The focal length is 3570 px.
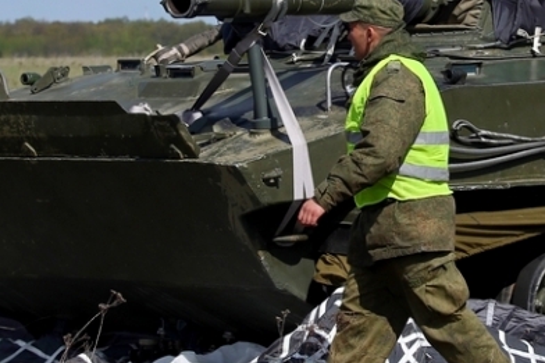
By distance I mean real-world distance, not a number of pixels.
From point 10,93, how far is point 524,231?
402 centimetres

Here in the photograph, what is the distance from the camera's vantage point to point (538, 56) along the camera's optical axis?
56.9 ft

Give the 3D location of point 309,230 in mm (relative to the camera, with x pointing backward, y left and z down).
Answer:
(-15287, -158, 208)

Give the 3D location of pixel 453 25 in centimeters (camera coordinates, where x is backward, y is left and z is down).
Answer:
(-1822, -93, -80)

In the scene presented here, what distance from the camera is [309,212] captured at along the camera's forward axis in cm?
1332

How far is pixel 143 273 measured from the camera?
15723mm

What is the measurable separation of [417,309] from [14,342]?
15.0 ft

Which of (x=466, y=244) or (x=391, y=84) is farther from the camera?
(x=466, y=244)

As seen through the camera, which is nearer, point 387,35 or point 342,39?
point 387,35

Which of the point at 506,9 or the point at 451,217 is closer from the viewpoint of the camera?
the point at 451,217

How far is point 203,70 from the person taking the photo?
1757cm

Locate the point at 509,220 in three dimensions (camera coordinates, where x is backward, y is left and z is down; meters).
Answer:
(-16.16, -1.07, 0.18)

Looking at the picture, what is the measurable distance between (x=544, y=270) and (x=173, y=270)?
2.10 meters

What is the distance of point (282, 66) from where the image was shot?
17904 millimetres

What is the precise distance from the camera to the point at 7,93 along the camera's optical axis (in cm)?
1802

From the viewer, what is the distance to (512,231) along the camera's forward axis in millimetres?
16234

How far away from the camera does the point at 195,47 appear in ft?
63.7

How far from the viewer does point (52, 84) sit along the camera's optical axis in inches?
740

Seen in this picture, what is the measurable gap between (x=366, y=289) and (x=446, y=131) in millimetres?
689

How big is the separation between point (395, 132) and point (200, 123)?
8.70 feet

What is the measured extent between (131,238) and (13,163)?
1.99ft
